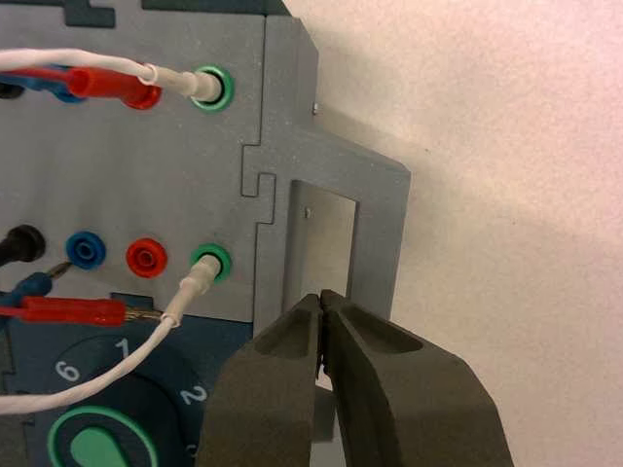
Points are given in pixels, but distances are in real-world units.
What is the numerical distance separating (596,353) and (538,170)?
0.099m

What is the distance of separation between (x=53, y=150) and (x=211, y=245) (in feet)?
0.210

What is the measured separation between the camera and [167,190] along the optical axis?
139 millimetres

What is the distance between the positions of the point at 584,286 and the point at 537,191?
5.4cm

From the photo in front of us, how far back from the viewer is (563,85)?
189 mm

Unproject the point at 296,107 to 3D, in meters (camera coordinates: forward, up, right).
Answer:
(0.129, 0.039, -0.005)

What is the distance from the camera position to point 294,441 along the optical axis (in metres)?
0.069

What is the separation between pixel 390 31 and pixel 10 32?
150mm

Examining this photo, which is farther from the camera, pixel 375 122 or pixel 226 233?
pixel 375 122

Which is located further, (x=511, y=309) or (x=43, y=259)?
(x=511, y=309)

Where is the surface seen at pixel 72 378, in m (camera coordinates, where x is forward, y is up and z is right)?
(0.163, -0.059, -0.097)

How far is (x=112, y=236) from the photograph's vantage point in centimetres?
14.5

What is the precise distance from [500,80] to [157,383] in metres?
0.198

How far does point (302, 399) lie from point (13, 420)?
0.172 m

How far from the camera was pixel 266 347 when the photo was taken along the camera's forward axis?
0.090 metres

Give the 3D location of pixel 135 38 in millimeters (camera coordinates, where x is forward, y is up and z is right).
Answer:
(127, 61, -55)

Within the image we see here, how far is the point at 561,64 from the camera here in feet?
0.614

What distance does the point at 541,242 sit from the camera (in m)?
0.205

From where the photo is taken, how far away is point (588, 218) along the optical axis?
201 millimetres

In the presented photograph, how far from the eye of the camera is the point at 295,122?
13.0 centimetres
